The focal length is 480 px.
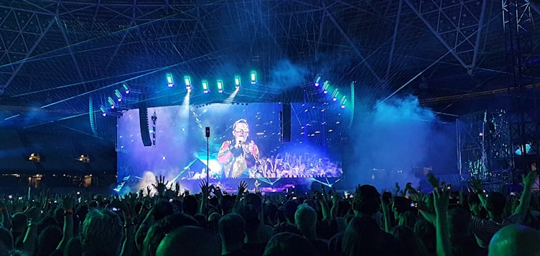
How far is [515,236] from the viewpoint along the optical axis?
6.75 feet

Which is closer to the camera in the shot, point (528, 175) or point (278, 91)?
point (528, 175)

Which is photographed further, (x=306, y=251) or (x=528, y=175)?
(x=528, y=175)

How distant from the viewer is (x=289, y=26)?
2483 centimetres

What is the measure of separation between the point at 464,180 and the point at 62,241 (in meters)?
23.0

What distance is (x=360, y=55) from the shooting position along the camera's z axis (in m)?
25.9

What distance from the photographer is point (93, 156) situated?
35.0m

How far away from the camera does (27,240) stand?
4.11m

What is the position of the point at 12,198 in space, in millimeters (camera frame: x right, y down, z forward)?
(-5676, 1558, 10342)

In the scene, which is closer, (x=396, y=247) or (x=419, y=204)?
(x=396, y=247)

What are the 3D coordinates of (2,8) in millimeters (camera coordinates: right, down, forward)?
(-12078, -5398, 21386)

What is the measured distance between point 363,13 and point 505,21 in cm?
970

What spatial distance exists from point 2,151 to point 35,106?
176 inches

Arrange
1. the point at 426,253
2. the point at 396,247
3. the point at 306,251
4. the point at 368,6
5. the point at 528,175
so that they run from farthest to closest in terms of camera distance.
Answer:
1. the point at 368,6
2. the point at 528,175
3. the point at 426,253
4. the point at 396,247
5. the point at 306,251

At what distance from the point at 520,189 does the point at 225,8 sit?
14.9 metres

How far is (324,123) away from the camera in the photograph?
27.0 meters

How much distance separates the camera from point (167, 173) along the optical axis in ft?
90.8

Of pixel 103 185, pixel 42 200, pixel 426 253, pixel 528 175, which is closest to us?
pixel 426 253

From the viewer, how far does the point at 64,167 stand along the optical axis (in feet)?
110

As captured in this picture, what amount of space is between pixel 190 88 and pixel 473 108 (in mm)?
16615

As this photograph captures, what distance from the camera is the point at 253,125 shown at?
26.8 meters

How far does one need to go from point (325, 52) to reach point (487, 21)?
848cm

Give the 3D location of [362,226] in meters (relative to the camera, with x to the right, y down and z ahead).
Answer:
(0.58, 0.61, 3.00)
